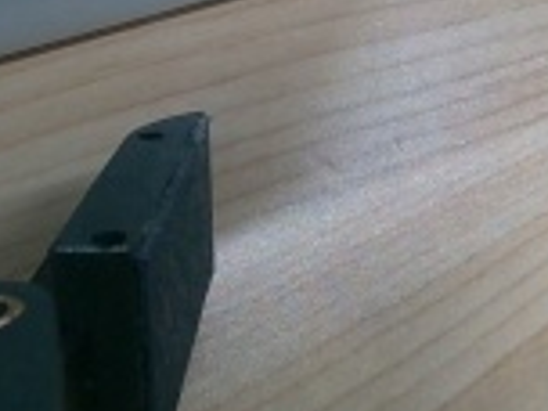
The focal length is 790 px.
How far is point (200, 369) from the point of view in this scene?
11.3cm

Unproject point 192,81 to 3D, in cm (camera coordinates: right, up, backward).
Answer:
(-1.4, 2.1, -13.4)

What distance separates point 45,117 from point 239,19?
4.0 centimetres

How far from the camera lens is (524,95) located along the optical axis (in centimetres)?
14.9

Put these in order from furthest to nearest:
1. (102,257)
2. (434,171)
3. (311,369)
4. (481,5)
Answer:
(481,5) → (434,171) → (311,369) → (102,257)

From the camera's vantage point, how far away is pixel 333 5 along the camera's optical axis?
149 millimetres

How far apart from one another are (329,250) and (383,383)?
0.86 inches

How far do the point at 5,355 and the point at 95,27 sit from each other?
0.255 ft

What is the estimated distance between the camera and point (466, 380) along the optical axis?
0.395ft

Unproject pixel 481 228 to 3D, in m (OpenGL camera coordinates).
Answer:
(0.036, -0.004, -0.133)

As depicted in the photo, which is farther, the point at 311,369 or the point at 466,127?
the point at 466,127

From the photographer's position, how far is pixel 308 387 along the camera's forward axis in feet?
0.377

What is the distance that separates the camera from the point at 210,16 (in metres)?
0.141

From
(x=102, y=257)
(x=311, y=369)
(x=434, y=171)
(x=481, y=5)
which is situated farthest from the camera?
(x=481, y=5)

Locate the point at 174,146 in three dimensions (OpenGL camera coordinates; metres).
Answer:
(-0.011, 0.007, -0.090)

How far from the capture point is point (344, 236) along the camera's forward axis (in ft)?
0.416

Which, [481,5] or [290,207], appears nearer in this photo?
[290,207]

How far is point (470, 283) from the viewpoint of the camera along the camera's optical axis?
12.8 cm

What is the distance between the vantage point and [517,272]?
0.429ft

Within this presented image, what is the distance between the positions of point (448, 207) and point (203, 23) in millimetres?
54

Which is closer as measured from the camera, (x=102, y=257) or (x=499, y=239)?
(x=102, y=257)

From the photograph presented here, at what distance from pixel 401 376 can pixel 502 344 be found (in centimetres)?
1.8
